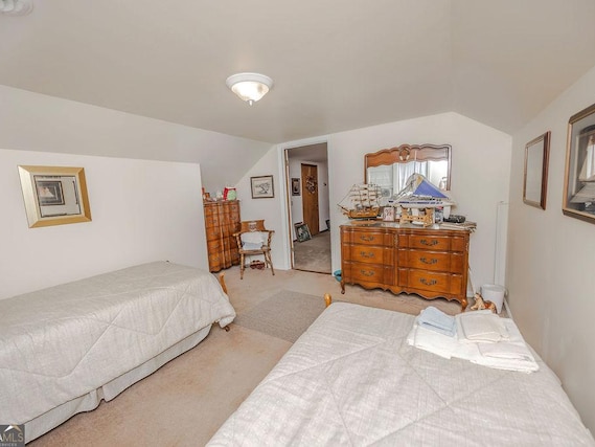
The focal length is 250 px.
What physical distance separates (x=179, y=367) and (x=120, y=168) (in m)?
2.30

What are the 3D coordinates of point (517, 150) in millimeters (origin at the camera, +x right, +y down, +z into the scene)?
(2201, -735, 2585)

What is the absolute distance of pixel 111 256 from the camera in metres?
2.84

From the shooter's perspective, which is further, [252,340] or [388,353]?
[252,340]

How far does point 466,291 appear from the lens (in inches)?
113

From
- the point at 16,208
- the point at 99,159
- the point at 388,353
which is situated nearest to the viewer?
the point at 388,353

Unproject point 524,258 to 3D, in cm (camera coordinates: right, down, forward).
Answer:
(195, 30, 222)

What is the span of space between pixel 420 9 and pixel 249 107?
1637 mm

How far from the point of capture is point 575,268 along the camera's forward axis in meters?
1.33

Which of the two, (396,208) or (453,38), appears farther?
(396,208)

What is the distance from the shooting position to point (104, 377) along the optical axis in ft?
5.44

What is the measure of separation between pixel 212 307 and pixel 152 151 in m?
2.04

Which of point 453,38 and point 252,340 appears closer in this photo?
point 453,38

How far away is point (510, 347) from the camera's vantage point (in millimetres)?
1149

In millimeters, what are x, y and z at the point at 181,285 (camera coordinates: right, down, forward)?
(-1015, 538, 2181)

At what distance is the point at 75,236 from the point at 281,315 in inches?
90.6

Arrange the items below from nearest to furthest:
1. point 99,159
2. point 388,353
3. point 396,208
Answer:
point 388,353 < point 99,159 < point 396,208

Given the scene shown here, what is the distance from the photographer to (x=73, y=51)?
1.37 m

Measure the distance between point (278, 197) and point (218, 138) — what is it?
141cm

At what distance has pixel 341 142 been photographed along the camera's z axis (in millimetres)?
3711

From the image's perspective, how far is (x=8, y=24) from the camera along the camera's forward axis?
3.76 feet

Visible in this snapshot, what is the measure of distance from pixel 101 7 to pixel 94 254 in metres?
2.45

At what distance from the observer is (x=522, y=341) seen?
120cm
